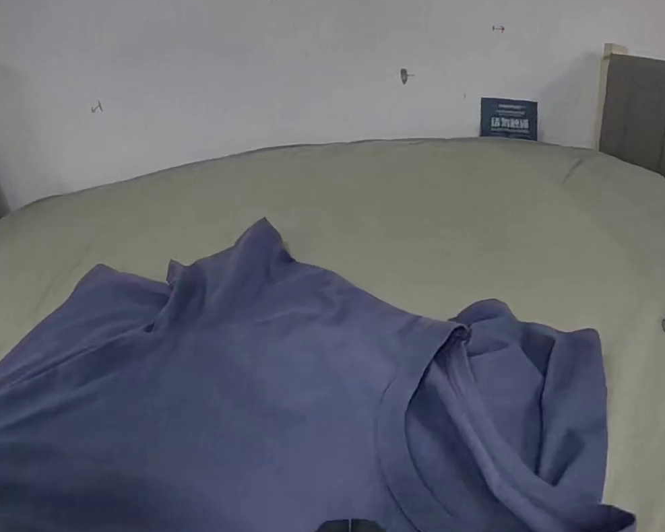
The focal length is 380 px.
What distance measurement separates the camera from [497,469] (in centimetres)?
18.0

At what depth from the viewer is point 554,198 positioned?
56.9cm

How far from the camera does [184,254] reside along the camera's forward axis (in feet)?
1.67

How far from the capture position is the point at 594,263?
1.280 feet

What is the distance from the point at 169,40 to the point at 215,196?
680mm

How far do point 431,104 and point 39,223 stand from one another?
3.806 ft

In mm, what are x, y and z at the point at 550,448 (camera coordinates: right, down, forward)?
(136, 107, 192)

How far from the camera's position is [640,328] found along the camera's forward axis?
29.2 centimetres

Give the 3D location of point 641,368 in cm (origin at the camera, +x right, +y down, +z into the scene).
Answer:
(26.8, 7.3, 25.2)

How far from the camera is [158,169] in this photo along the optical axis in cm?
120.6

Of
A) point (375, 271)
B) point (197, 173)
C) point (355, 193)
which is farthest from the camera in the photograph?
point (197, 173)

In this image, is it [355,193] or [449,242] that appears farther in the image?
[355,193]

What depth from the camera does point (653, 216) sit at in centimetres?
48.3

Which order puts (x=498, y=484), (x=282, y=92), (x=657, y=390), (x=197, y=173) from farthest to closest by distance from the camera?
(x=282, y=92) → (x=197, y=173) → (x=657, y=390) → (x=498, y=484)

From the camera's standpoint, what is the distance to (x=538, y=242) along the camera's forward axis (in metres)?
0.44

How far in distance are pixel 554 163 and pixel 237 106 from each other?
2.861ft

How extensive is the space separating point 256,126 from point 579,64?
0.99 metres

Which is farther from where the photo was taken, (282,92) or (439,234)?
(282,92)

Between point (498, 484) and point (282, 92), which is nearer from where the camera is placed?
point (498, 484)

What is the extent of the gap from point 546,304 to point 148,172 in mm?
1258

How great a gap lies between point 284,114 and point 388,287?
0.89 m

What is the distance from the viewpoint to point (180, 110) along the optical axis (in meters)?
1.11

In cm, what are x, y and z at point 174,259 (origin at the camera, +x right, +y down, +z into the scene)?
(-21.3, -1.6, 49.9)
